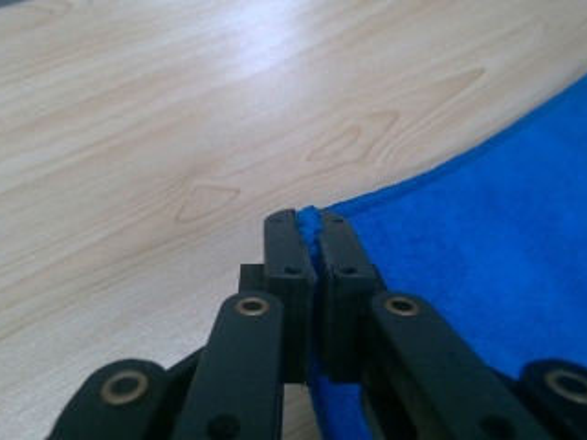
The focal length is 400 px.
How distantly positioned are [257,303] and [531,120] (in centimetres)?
21.5

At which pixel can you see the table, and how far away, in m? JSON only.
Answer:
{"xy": [85, 173], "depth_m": 0.176}

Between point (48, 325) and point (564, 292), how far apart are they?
20.7cm

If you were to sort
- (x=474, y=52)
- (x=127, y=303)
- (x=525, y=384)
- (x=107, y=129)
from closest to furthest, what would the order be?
(x=525, y=384), (x=127, y=303), (x=107, y=129), (x=474, y=52)

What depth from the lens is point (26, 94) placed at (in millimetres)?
195

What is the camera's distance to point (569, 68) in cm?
25.6

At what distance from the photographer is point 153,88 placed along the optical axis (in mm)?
207

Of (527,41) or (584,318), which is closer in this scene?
(584,318)

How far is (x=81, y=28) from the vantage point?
22.5cm

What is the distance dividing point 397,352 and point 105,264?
0.131m

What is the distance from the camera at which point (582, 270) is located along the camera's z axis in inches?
7.13

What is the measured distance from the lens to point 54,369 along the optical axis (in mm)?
134

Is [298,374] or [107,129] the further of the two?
[107,129]

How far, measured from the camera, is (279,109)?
0.210m

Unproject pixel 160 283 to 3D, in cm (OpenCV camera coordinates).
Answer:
(-5.3, 2.5, 15.5)

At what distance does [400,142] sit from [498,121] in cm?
6.0

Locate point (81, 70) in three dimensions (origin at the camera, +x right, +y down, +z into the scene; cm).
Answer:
(-11.6, -8.2, 20.8)

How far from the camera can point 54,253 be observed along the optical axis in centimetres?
15.5

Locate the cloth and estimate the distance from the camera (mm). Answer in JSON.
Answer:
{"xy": [516, 248], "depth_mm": 183}
